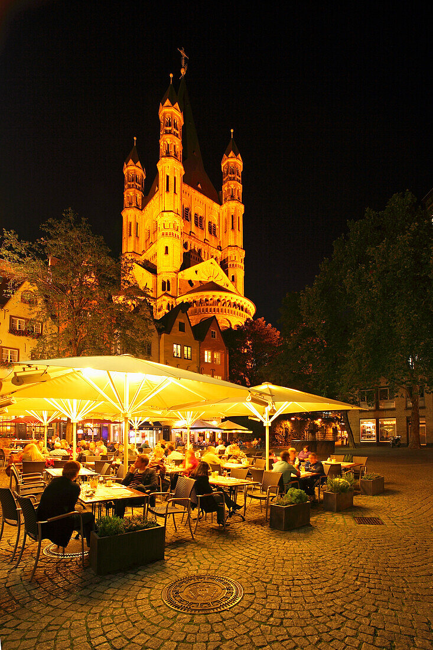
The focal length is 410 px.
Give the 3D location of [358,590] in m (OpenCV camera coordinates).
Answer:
(1.87, 3.47, 5.38)

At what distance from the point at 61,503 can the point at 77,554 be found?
122 cm

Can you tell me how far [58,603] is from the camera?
5.08 m

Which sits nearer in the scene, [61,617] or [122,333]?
[61,617]

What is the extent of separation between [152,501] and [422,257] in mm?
24273

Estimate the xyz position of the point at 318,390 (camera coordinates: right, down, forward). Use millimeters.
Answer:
(7835, 5005, 31469)

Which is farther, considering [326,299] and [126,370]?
[326,299]

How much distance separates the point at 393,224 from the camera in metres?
29.2

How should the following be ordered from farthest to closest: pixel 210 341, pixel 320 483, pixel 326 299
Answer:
pixel 210 341 > pixel 326 299 > pixel 320 483

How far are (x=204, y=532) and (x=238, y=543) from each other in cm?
124

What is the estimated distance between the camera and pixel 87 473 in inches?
469

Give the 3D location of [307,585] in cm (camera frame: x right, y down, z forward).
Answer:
(123, 352, 556)

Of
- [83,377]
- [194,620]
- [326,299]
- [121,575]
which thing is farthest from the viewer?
[326,299]

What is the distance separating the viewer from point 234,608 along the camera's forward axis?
484 centimetres

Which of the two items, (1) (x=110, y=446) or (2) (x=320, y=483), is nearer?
(2) (x=320, y=483)

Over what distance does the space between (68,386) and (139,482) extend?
115 inches

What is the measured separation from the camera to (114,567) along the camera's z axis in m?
6.12

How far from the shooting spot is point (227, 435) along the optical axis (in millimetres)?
38969

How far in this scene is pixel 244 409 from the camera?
690 inches

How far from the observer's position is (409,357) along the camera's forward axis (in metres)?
25.5

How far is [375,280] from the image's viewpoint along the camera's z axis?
87.2 feet

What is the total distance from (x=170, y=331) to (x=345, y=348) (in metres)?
19.5

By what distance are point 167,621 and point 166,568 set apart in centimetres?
181
